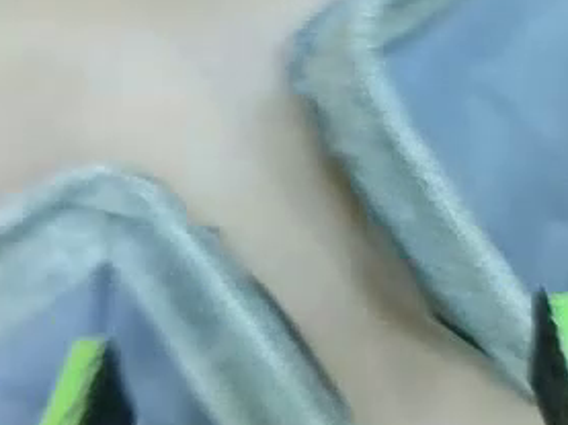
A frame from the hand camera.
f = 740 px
In this picture, how far from the camera is the surface at (236,109)? Answer in a sentence. The surface at (236,109) sits 0.334 m from the camera.
In this picture, how far from the camera is the surface at (470,235)? Answer in a sentence. The surface at (470,235) sits 0.229 m from the camera.
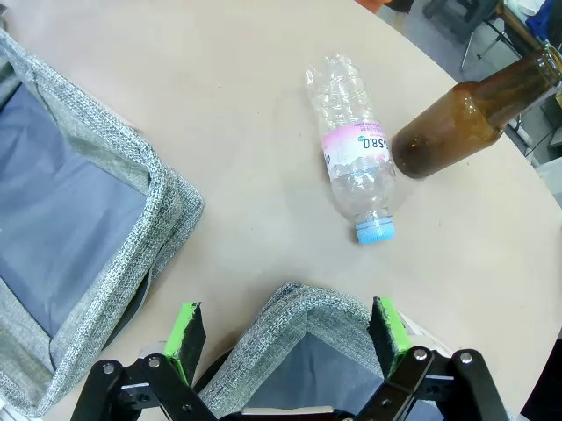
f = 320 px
In this picture, how far from the camera is the surface at (297,88)? Answer in a sentence. The surface at (297,88) sits 0.295 m from the camera.
In this picture, how far from the camera is the surface at (248,100)? Answer in a sentence. The surface at (248,100) sits 0.285 m from the camera.
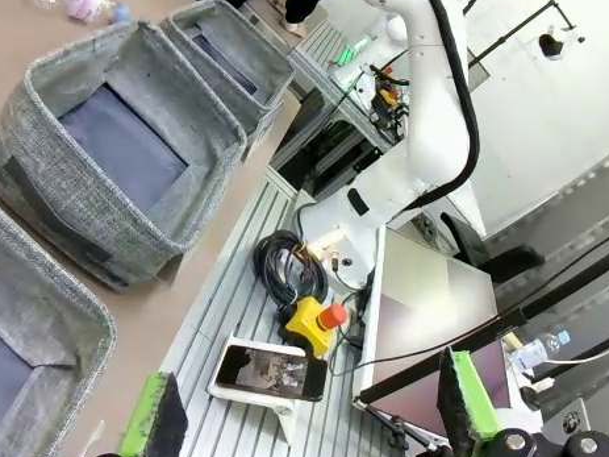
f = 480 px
In this picture, how far from the camera is the surface at (520,281)? Answer in a sentence. The surface at (520,281) sits 3.267 m from the camera.
In this picture, how far from the camera is the surface at (504,117)? Answer in a sentence. The surface at (504,117) sits 3.305 m from the camera.
